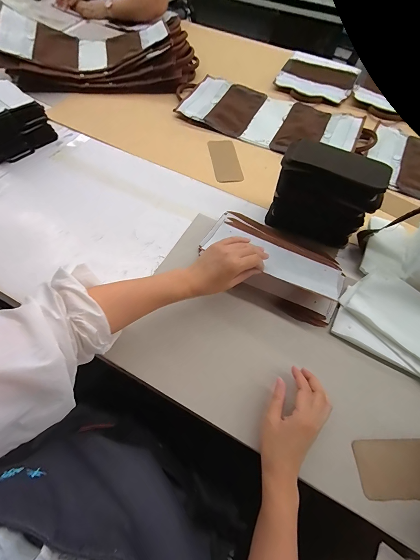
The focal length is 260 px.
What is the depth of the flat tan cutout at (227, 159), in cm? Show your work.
Endpoints: (220, 140), (230, 182)
True size ≈ 11.7 cm
Apparent size = √((230 - 220)² + (182 - 140)²) = 43 px
Distance = focal length × true size / apparent size = 260 × 11.7 / 43 = 70.7 cm
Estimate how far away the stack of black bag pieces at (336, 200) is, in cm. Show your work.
Endpoints: (279, 172), (381, 206)
True size ≈ 21.3 cm
Apparent size = √((381 - 279)² + (206 - 172)²) = 108 px
Distance = focal length × true size / apparent size = 260 × 21.3 / 108 = 51.3 cm
